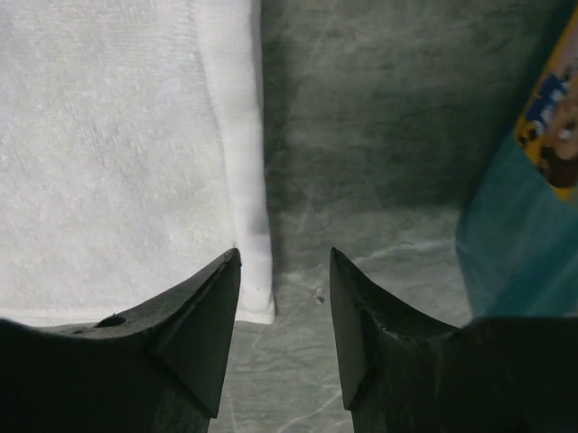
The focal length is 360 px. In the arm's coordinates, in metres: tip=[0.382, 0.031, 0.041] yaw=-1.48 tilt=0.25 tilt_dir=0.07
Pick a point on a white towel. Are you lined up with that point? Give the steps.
White towel: pixel (131, 122)
Going straight down, the gripper lands at: (285, 219)
Error right in the image ≈ -0.061 m
Error up in the image ≈ 0.050 m
Image right, in the arm's axes = (cos(yaw), sin(yaw)) = (cos(-1.48), sin(-1.48)) = (0.091, -0.996)
Image up, in the arm's axes = (-sin(yaw), cos(yaw)) = (0.996, 0.091)
Move = error right · image right + error up · image up = -0.061 · (0.091, -0.996) + 0.050 · (0.996, 0.091) = (0.044, 0.065) m
Target = tip + move = (0.382, 0.031) + (0.044, 0.065) = (0.426, 0.096) m
Distance to move = √(0.044² + 0.065²) = 0.078 m
Lined up (within 0.02 m)? 0.078 ≥ 0.02, so no
